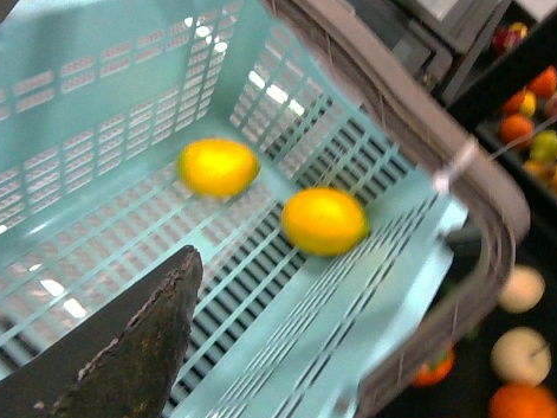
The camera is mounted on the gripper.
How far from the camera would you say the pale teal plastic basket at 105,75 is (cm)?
The z-distance from the camera to the pale teal plastic basket at 105,75 is 33.9 cm.
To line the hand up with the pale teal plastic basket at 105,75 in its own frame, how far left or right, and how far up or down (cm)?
The alignment correction needed for the pale teal plastic basket at 105,75 in gripper coordinates is 18.2 cm to the left and 4.3 cm down.
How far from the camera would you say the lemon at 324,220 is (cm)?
The z-distance from the camera to the lemon at 324,220 is 45.9 cm.
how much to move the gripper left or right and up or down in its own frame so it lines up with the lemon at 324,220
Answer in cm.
The sideways and vertical offset from the gripper's axis to the lemon at 324,220 is 2.9 cm to the left and 20.6 cm down.
